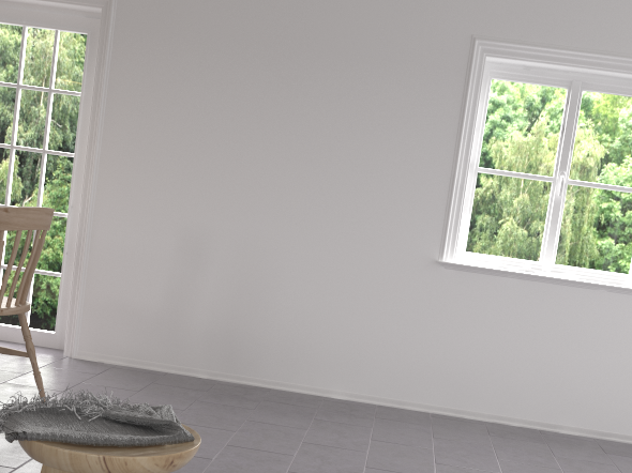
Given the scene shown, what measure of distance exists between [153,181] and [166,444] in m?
3.38

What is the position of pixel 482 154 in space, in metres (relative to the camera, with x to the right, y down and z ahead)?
(0.95, -0.47, 5.46)

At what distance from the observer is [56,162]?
572 cm

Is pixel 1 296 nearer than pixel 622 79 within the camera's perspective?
Yes

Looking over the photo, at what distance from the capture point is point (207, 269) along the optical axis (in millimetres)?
5423

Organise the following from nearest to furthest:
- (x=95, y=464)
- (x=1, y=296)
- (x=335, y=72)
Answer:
(x=95, y=464) → (x=1, y=296) → (x=335, y=72)

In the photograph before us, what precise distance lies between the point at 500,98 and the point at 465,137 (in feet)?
1.22

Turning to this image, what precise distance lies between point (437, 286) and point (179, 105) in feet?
5.81

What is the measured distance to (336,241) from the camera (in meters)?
5.35

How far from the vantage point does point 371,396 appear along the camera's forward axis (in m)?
5.34

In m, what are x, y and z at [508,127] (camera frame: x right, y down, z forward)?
(1.09, -0.62, 5.44)

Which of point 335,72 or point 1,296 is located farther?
point 335,72

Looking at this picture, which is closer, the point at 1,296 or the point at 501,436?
the point at 1,296

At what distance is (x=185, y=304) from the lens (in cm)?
544

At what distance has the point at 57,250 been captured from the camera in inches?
226

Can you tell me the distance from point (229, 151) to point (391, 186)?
3.05 ft

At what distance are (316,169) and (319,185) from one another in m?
0.09

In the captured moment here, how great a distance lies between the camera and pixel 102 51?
5.49m

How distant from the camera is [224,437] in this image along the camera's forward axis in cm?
417

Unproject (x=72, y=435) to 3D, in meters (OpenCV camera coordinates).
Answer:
(-0.55, 0.45, 2.11)

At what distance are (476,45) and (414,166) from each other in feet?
2.39

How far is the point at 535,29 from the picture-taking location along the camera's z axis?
17.1ft

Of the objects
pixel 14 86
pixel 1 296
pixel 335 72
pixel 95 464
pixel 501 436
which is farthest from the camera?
pixel 14 86
